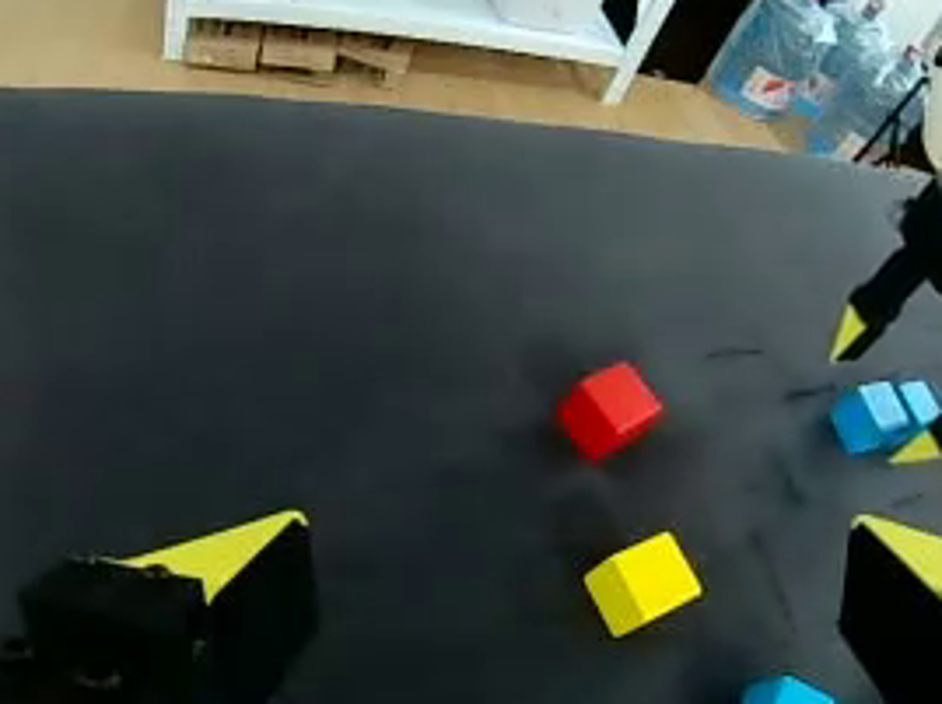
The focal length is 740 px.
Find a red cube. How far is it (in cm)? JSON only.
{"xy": [607, 408], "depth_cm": 31.7}
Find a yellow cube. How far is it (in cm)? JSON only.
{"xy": [639, 583], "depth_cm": 26.6}
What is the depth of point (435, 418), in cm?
31.4
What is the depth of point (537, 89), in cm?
185.3
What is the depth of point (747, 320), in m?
0.440
